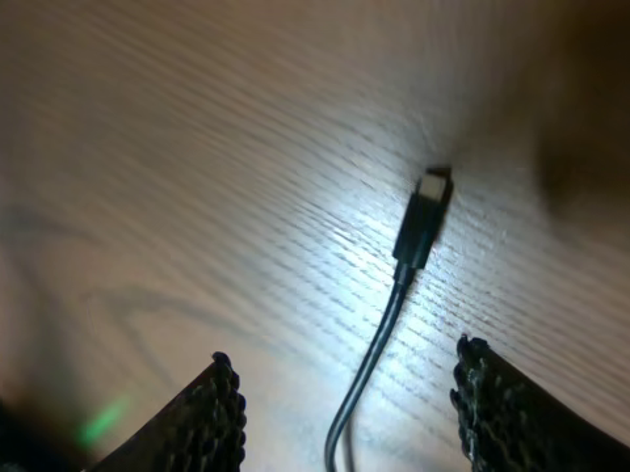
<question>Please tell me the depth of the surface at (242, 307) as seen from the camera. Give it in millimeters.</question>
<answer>185 millimeters</answer>
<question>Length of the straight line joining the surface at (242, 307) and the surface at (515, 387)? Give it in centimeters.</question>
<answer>13.3 centimeters</answer>
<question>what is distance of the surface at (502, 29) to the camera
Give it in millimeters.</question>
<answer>110 millimeters</answer>
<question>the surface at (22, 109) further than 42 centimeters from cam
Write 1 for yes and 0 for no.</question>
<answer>0</answer>
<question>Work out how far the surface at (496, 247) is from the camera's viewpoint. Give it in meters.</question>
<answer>0.130 meters</answer>
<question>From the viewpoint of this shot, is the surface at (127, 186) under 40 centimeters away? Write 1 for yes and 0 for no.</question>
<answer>1</answer>
